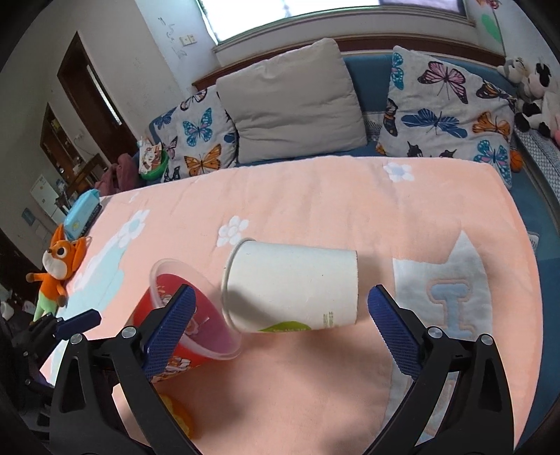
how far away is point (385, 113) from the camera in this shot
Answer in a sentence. Measured from the camera, point (385, 113) is 715 millimeters away.
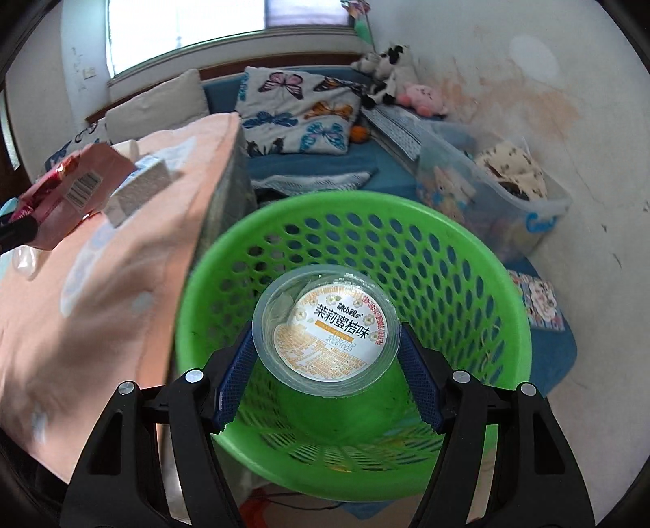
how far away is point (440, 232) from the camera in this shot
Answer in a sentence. Measured from the camera, point (440, 232) is 238 millimeters away.
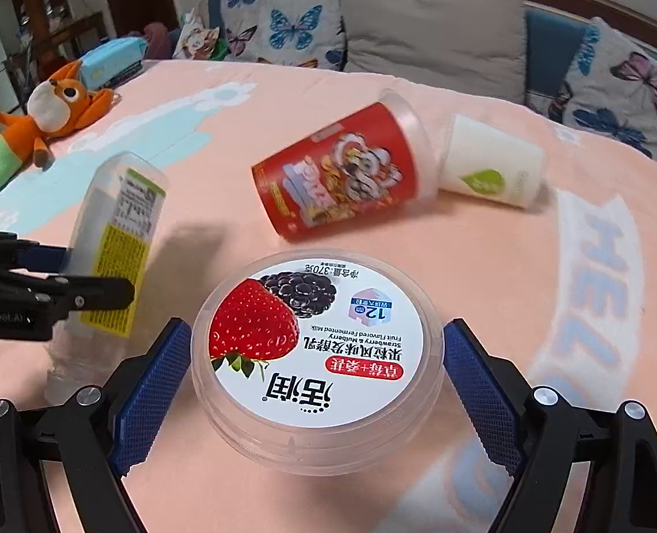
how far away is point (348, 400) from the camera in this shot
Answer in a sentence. Measured from the camera, point (348, 400) is 100 millimeters away.
